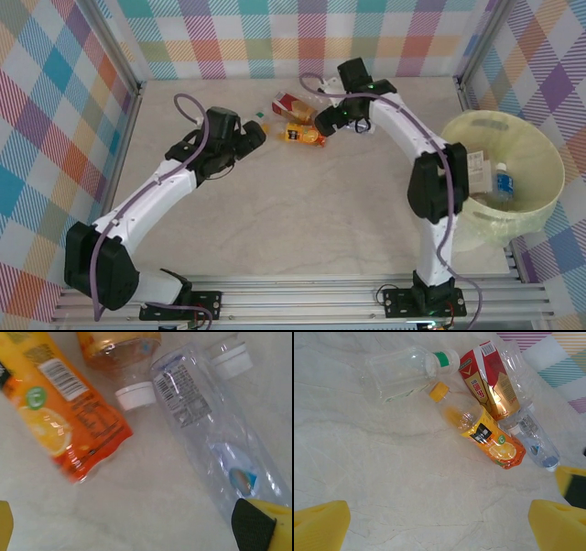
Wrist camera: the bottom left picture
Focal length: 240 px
To face the orange bottle located at <47, 395> head-on, the hand should translate 5.0 cm left and 1.5 cm up.
The forward distance from the fingertips along the gripper's pointing direction to the orange bottle located at <47, 395> is 8.7 cm.
